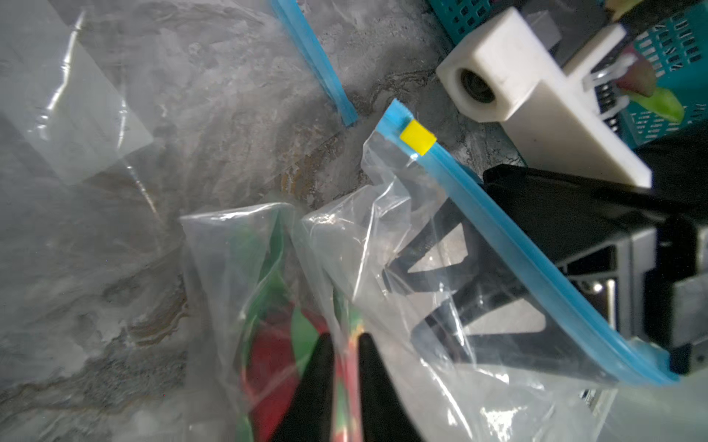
what depth is pixel (259, 109) at
Use centimetres. Round it. Leave out the unit. -> 19
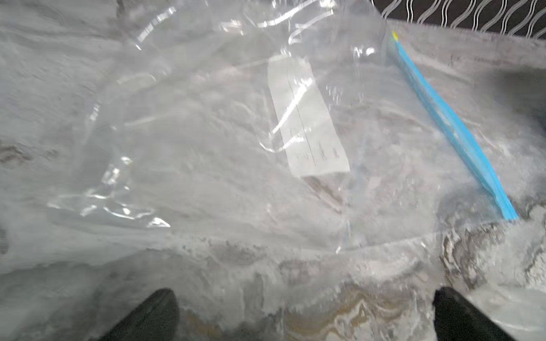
what depth is pixel (330, 139) at
Use centimetres. Round it. Leave out the unit. -> 23
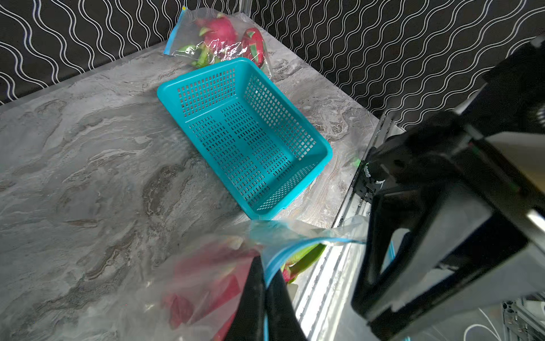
what depth is pixel (56, 22) at
Use centimetres. Round it. Leave out the unit. -> 41
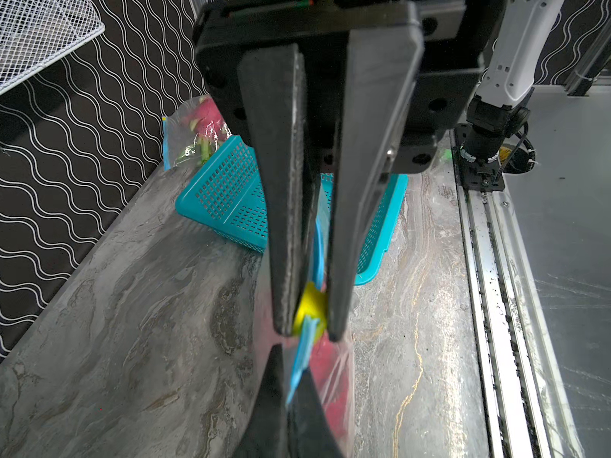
what depth is pixel (34, 54) at
Use centimetres. Round it. Leave out the unit. -> 31
